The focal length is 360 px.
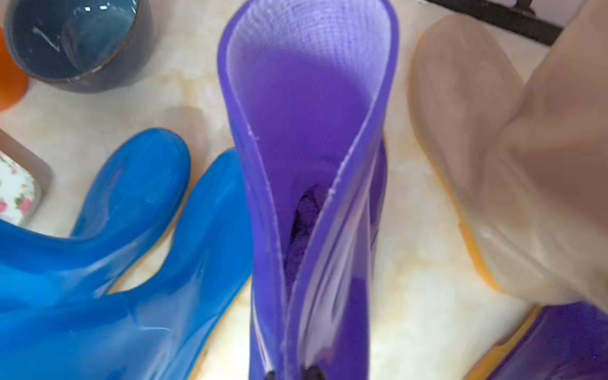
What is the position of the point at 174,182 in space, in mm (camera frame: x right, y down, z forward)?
(-120, -7, 328)

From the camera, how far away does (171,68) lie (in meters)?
0.390

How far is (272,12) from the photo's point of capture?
0.090 meters

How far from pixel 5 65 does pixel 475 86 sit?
1.528ft

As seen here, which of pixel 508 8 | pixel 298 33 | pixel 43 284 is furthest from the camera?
pixel 508 8

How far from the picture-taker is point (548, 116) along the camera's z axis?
176mm

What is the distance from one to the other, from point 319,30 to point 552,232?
0.170 meters

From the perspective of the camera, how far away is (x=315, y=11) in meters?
0.094

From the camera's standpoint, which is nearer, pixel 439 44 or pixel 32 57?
pixel 439 44

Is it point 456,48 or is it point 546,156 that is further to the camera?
point 456,48

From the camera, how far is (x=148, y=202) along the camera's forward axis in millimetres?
316

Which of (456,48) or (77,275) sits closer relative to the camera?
(77,275)

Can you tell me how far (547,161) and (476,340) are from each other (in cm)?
19.3

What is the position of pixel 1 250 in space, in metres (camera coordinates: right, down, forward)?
(-0.192, 0.036, 0.222)

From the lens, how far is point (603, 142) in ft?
0.462

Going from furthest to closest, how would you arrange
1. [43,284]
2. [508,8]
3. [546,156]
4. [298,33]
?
[508,8]
[43,284]
[546,156]
[298,33]

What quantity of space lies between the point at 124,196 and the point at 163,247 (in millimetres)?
65

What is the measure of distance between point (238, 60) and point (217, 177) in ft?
0.766

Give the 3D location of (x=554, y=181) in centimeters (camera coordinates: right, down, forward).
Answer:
(12.1, -0.4, 17.8)

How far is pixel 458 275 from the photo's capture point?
32.6cm

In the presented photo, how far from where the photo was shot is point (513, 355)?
279 millimetres

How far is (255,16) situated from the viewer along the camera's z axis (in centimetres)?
8.9

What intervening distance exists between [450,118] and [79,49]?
0.394 meters
